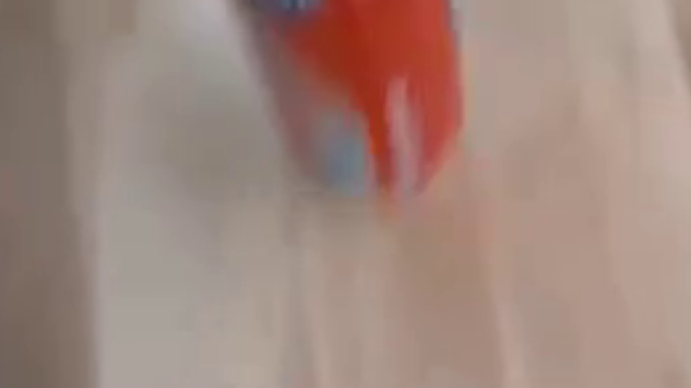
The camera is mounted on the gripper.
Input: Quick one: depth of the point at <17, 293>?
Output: roughly 31.7 cm
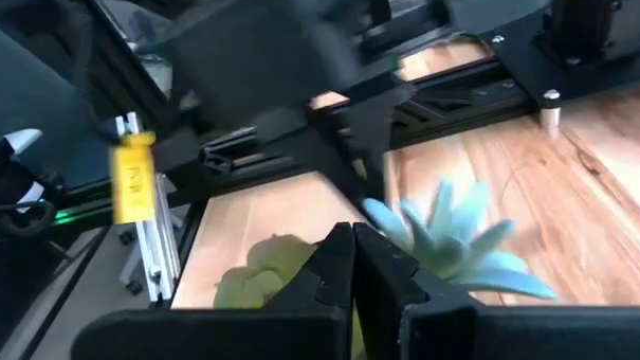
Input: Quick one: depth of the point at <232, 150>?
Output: roughly 35.6 cm
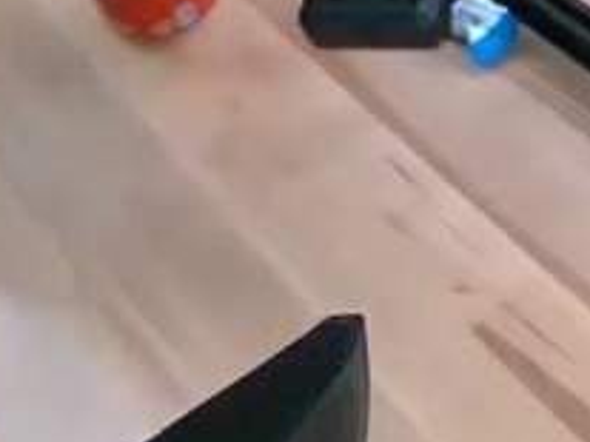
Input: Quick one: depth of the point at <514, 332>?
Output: roughly 38.4 cm
